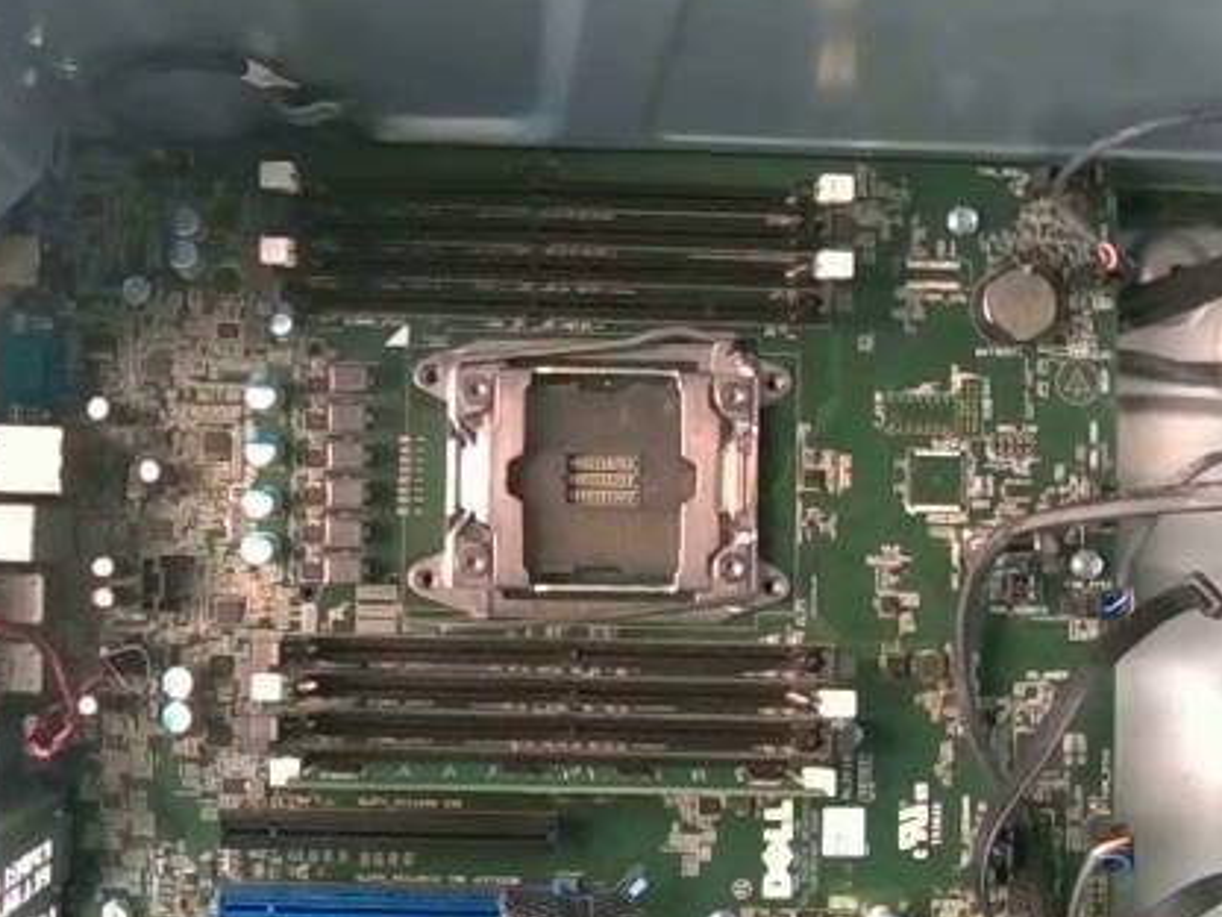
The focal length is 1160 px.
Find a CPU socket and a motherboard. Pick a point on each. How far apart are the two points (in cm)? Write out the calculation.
CPU socket: pixel (597, 457), depth ≈ 32.0 cm
Motherboard: pixel (533, 501), depth ≈ 31.9 cm
Gap in the image plane ≈ 2.2 cm
Depth gap = 32.0 − 31.9 = 0.1 cm
Total distance = √(gap in the image plane² + depth gap²) = √(2.2² + 0.1²) = 2.2 cm
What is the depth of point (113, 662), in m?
0.317
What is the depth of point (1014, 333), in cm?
31.9
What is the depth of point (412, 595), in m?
0.321
